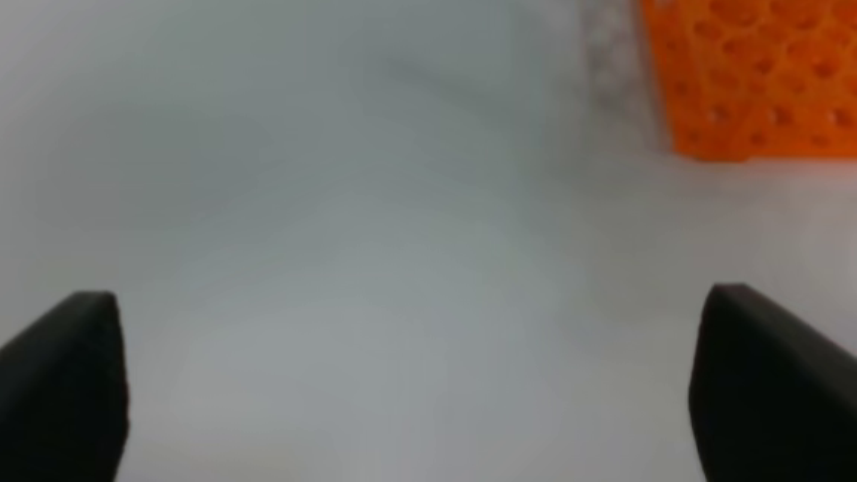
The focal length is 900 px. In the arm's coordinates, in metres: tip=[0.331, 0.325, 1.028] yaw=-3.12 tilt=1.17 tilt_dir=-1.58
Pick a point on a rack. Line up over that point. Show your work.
Rack: at (753, 36)
Going straight down, the gripper lands: below the picture
Gap right in the picture: about 0.221 m
Gap up in the picture: about 0.327 m
Picture right, in the arm's axes = (cos(yaw), sin(yaw)) = (cos(-3.12), sin(-3.12)) = (-1.000, -0.022)
Picture up, in the arm's axes = (-sin(yaw), cos(yaw)) = (0.022, -1.000)
Move = gap right * picture right + gap up * picture up = 0.221 * (-1.000, -0.022) + 0.327 * (0.022, -1.000) = (-0.214, -0.332) m
New position = tip + move = (0.331, 0.325) + (-0.214, -0.332) = (0.117, -0.007) m
Distance to move = sqrt((-0.214)^2 + (-0.332)^2) = 0.395 m
Lined up before the move (within 0.02 m)? 0.395 >= 0.02, so no
